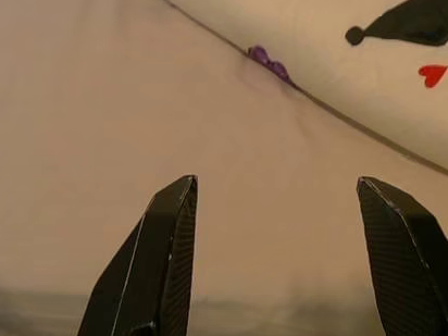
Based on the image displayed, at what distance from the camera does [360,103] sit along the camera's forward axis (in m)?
0.41

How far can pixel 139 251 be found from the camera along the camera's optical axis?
3.21 inches

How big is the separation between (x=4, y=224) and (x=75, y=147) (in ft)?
0.34

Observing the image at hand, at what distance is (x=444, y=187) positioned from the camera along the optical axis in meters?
0.40

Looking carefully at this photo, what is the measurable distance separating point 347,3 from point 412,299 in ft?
1.32

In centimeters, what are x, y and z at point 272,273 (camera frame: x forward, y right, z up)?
(40.9, 4.5, -9.5)

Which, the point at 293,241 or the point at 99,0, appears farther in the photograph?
the point at 99,0

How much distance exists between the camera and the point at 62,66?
55.4 cm

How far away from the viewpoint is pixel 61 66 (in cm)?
55.4

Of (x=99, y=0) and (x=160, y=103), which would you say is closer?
(x=160, y=103)

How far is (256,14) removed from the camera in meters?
0.46

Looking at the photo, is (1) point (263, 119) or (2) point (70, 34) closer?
(1) point (263, 119)

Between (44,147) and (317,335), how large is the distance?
1.122 ft

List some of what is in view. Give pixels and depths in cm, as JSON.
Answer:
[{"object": "quilt", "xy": [417, 19], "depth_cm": 39.1}]

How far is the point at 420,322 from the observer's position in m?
0.08

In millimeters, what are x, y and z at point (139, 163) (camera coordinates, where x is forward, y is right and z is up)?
(473, -87, 5)

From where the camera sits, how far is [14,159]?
1.639 ft
